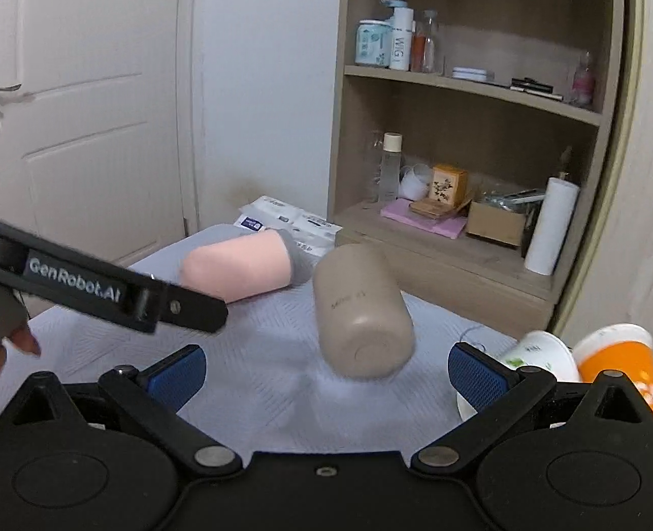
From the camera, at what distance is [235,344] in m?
0.316

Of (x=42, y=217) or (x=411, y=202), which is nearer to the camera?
(x=411, y=202)

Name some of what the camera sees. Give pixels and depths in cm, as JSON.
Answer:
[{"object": "taupe cup", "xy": [361, 311], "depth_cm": 26.2}, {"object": "pink cup", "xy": [241, 268], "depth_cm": 34.3}, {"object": "door", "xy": [76, 87], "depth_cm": 88.1}]

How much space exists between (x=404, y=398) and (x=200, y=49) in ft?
4.593

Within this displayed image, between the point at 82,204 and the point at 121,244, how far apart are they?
0.785ft

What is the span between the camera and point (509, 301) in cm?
58.1

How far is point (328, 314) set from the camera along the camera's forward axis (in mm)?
276

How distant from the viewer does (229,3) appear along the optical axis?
3.455 ft

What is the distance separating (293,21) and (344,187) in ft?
2.073

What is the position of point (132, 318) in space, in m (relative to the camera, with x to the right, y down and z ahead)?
(-0.067, 0.018, 0.117)

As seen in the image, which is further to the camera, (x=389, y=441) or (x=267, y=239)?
(x=267, y=239)

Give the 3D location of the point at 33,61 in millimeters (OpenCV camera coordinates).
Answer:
(-842, -586, 718)

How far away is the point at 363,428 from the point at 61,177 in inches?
46.19

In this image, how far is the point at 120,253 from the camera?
4.118 feet

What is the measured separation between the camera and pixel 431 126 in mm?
819

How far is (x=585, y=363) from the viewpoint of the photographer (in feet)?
0.803

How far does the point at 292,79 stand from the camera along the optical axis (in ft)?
3.479

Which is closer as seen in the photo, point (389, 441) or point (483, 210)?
point (389, 441)
